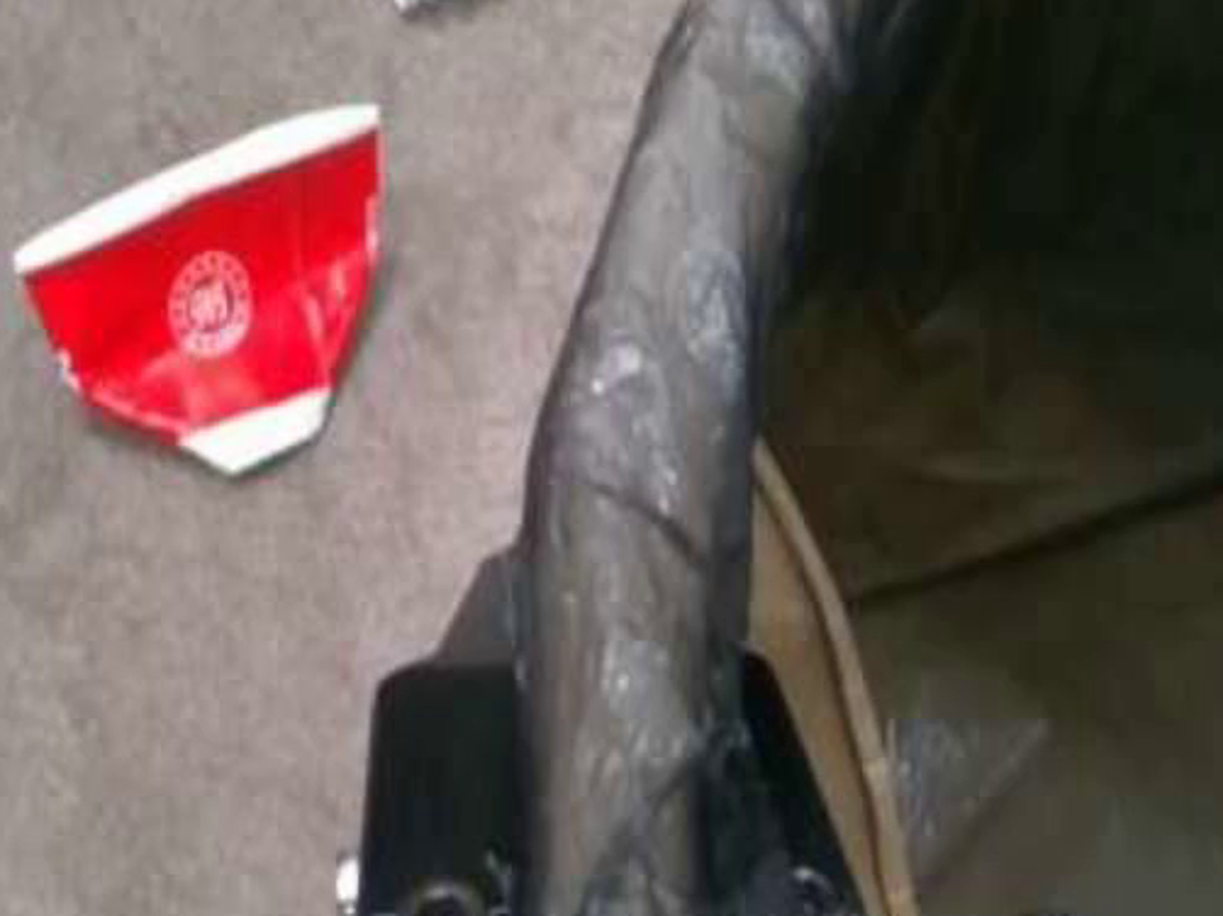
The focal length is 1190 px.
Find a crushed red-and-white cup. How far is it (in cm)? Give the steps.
Pixel: (198, 298)
Edge pixels: (69, 382), (375, 243)
Apparent span = √((375 − 69)² + (382 − 243)²) = 336 px
True span ≈ 14.4 cm
Distance from the camera = focal length × true span / apparent span = 1190 × 14.4 / 336 = 51.0 cm
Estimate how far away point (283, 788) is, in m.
0.476
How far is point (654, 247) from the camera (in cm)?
11.7
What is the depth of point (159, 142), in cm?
62.2
